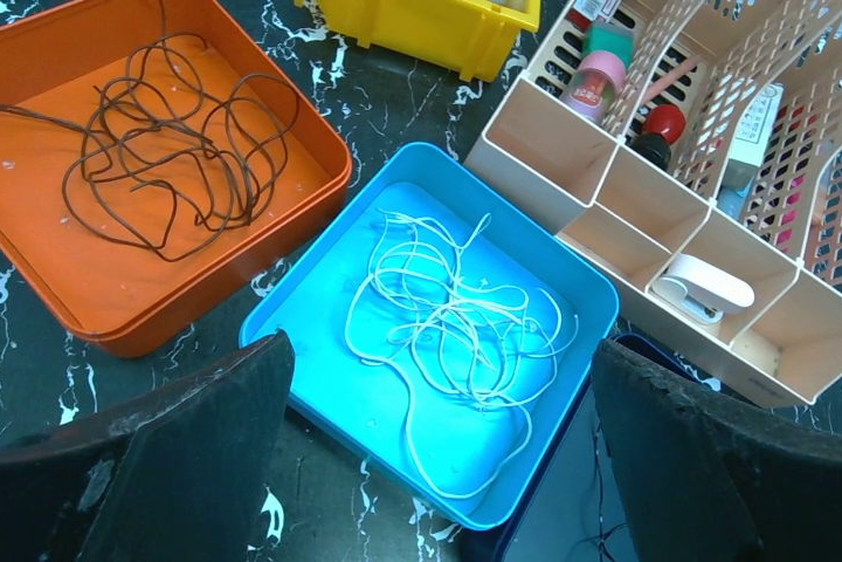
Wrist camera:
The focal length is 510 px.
Question: In which direction and by how much should the end effector translate sideways to align with the light-blue tray at (350, 395)? In cm, please.
Answer: From here, 6.0 cm left.

Question: In which direction and by how much should the end effector translate sideways to align with the orange tray at (122, 297)? In cm, please.
Answer: From here, 19.6 cm left.

Question: fingertips to the orange tray at (122, 297), forward component along the approach axis only? In cm, please.
Answer: Around 10.9 cm forward.

